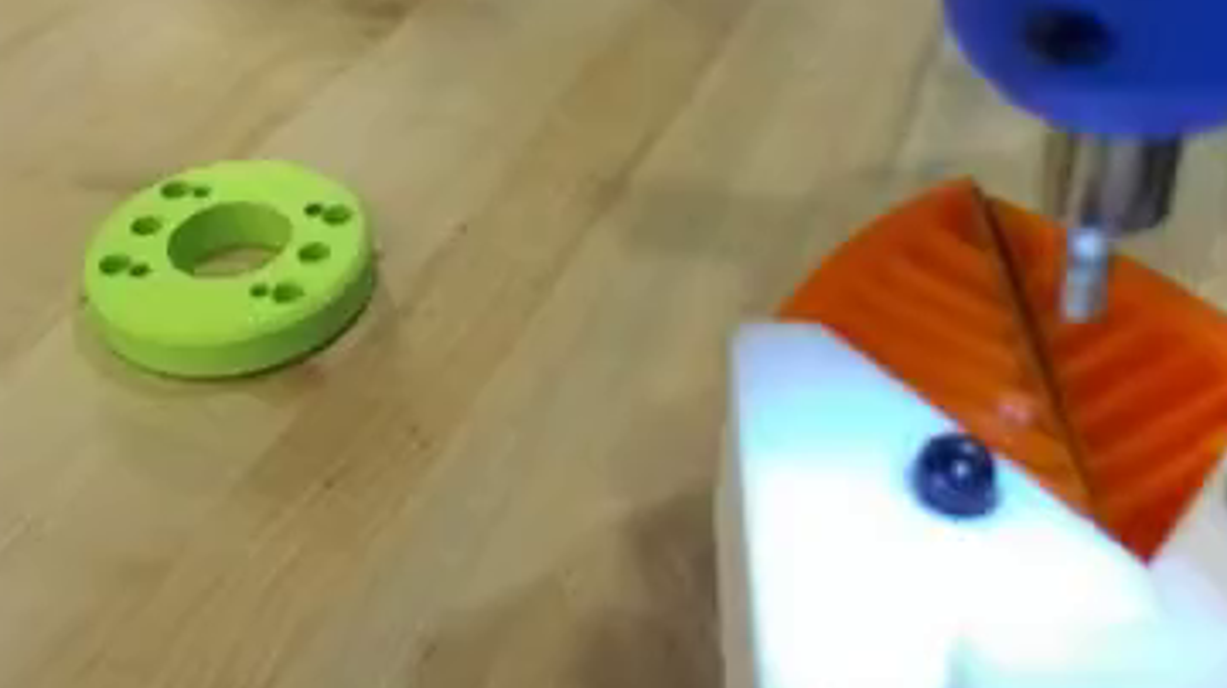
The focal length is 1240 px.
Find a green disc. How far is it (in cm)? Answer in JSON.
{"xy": [226, 280], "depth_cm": 38.4}
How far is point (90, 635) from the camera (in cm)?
30.9
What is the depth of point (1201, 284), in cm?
43.9
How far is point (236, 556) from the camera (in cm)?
33.0
